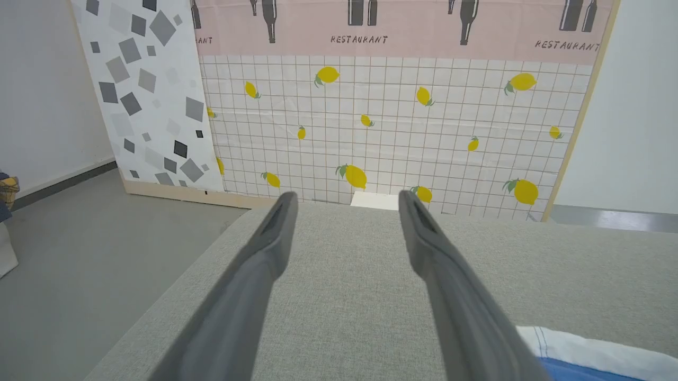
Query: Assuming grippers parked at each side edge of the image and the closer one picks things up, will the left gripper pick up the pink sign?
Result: No.
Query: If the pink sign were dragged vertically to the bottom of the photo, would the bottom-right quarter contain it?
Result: Yes.
